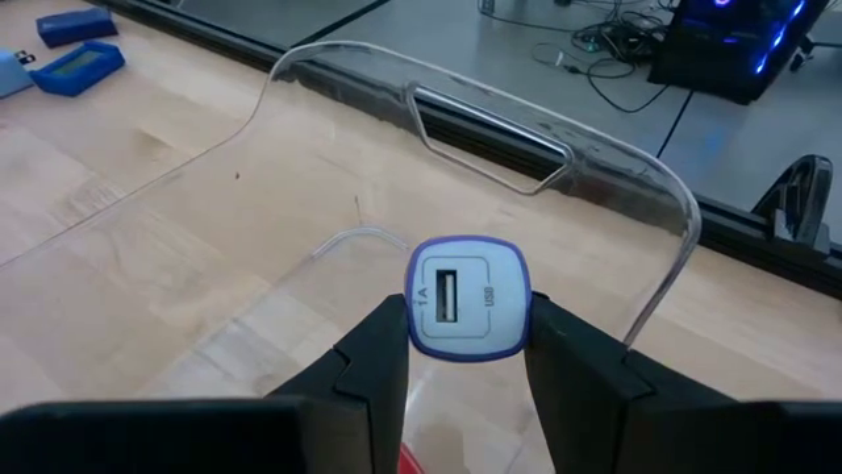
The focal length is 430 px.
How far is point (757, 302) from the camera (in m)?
0.229
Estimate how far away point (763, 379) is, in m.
0.202
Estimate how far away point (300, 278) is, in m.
0.233
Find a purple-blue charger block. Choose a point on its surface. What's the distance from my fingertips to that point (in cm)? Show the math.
Where the fingertips would meet: pixel (464, 310), depth ≈ 10.9 cm
Purple-blue charger block: pixel (469, 298), depth ≈ 9.7 cm
Forward = object depth − fingertip depth = 9.7 − 10.9 = -1.2 cm
Right of the fingertips ≈ 0.0 cm
Down from the fingertips ≈ -0.5 cm
Straight-line distance = √(forward² + right² + down²) = √((-1.2)² + 0.0² + (-0.5)²) = 1.3 cm
